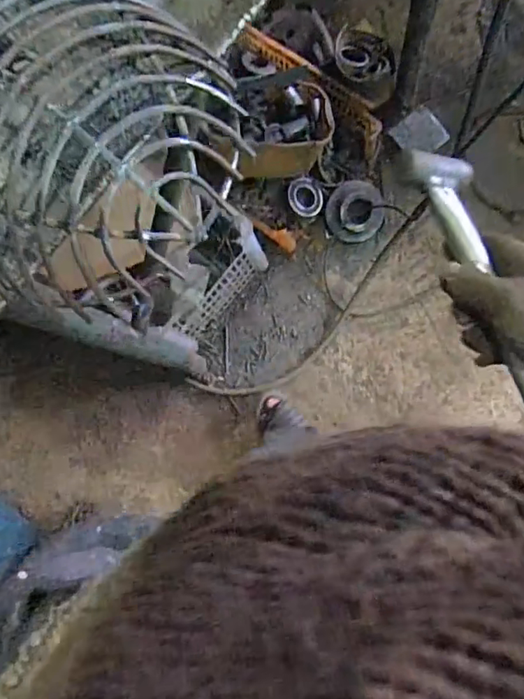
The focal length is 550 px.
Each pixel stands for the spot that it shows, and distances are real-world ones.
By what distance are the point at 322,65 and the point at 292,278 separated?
0.488 metres

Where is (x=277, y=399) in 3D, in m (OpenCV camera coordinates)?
(0.035, 0.117, 1.284)

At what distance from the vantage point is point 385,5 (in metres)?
1.350

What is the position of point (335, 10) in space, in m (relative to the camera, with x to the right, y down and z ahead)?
(0.182, -0.846, 1.368)

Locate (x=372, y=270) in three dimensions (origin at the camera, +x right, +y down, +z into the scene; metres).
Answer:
(0.265, -0.188, 1.309)

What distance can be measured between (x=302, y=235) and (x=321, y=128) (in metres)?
0.241

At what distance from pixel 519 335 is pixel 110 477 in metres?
1.186

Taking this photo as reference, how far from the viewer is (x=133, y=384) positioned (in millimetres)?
1366

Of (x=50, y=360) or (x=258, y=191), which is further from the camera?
(x=50, y=360)

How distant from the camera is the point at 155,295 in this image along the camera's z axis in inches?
46.92

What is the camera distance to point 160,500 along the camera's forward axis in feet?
4.424

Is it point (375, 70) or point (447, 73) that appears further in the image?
point (447, 73)

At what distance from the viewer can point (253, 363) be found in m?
1.333

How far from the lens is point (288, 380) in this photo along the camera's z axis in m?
1.322

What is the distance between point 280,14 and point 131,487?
1227mm

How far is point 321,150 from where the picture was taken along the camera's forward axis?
4.114ft

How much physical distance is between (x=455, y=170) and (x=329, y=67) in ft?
3.050

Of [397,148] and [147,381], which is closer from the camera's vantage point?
[397,148]

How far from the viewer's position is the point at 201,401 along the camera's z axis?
4.394 feet

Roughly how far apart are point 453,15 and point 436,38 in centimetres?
6.1

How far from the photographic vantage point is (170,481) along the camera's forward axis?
1.347 metres
